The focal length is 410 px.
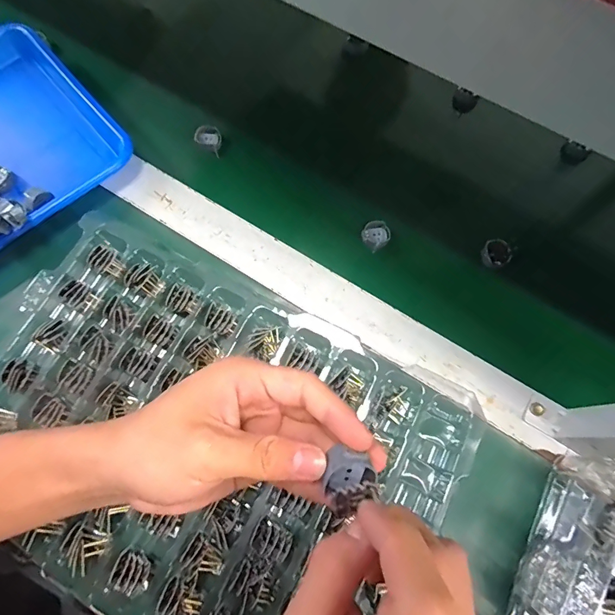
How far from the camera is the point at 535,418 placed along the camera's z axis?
36.5 cm

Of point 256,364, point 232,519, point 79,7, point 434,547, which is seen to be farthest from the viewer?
point 79,7

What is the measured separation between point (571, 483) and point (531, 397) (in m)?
0.079

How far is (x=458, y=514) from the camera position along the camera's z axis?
0.383 metres

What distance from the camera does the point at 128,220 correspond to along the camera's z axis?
0.418m

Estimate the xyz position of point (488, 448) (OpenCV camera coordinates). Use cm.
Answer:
(18.0, 14.0, 40.6)

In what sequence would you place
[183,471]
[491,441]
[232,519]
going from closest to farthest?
[183,471], [232,519], [491,441]

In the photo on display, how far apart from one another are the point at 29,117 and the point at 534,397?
614 millimetres

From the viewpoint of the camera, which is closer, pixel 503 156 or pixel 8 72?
pixel 8 72

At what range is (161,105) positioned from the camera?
52.3 centimetres

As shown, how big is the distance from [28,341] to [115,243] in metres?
0.118

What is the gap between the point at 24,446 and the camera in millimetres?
222

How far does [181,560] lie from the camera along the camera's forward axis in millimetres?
311

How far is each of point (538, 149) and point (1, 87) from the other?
2.744 ft

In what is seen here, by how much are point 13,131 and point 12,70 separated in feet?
0.283

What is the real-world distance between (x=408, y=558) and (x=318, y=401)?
80mm

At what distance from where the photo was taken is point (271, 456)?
191 millimetres

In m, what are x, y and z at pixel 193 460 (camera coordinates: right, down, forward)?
(-0.052, 0.070, 0.185)

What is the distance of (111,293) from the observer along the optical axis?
1.259ft

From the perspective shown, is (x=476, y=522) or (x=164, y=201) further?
(x=164, y=201)

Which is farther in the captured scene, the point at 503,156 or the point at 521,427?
the point at 503,156

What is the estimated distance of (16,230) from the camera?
1.278 ft

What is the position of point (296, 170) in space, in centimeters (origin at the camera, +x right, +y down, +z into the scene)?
(-1.6, -19.1, 56.9)
